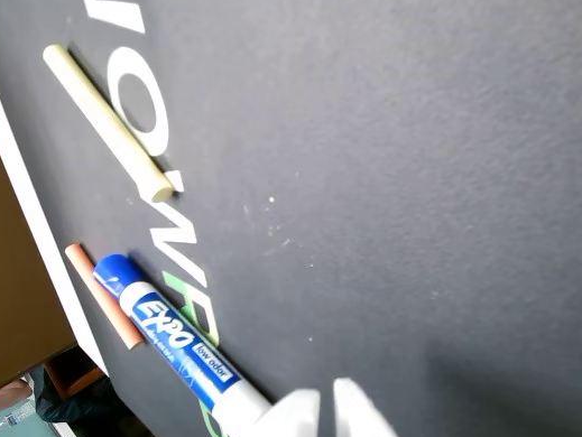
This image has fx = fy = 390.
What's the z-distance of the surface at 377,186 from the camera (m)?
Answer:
~0.084 metres
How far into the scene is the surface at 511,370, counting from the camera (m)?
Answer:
~0.078 metres
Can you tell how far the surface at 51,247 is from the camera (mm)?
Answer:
~338 millimetres
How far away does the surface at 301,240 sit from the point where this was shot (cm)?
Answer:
~10.9 centimetres
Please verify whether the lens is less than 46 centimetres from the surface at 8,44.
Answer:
yes
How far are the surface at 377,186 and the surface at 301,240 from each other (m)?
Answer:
~0.033 metres
